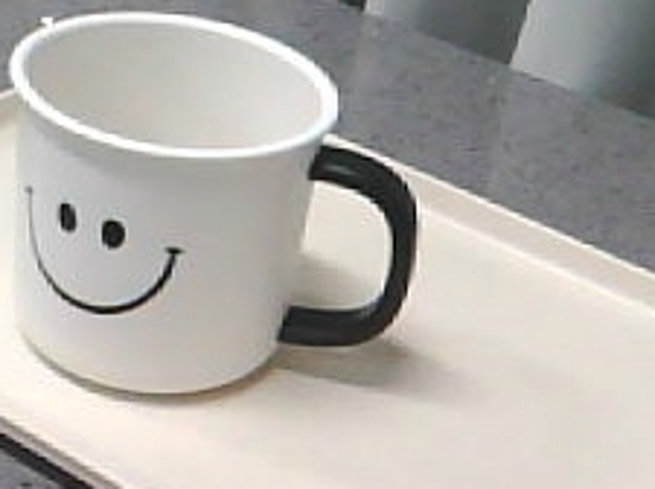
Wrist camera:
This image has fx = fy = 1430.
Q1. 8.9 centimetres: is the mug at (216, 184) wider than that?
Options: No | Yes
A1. Yes

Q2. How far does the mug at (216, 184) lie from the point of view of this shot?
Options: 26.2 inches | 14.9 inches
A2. 14.9 inches

